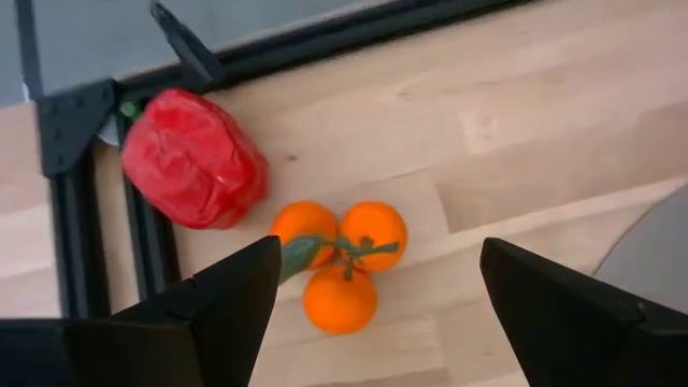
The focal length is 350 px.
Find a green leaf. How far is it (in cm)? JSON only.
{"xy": [299, 251], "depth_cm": 20.6}
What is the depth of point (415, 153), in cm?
26.1
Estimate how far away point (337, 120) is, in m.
0.270
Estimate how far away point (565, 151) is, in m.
0.250
